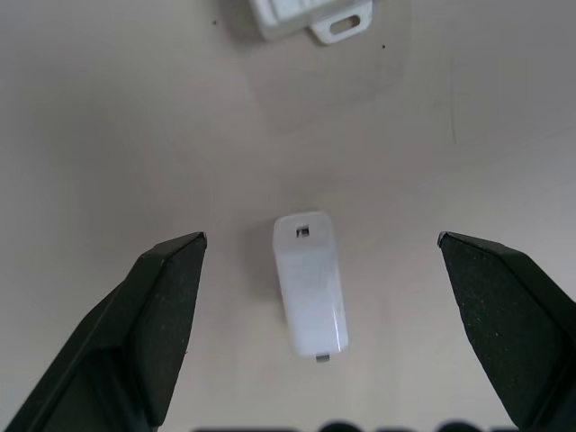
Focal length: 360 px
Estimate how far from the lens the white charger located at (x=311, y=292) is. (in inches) 5 in
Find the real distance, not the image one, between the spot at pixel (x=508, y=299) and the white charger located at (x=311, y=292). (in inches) 3 in
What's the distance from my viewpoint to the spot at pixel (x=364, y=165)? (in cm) 14 cm
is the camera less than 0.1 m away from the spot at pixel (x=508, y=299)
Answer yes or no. yes
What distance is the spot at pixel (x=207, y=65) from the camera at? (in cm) 13 cm
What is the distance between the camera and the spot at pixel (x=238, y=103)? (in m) 0.13 m
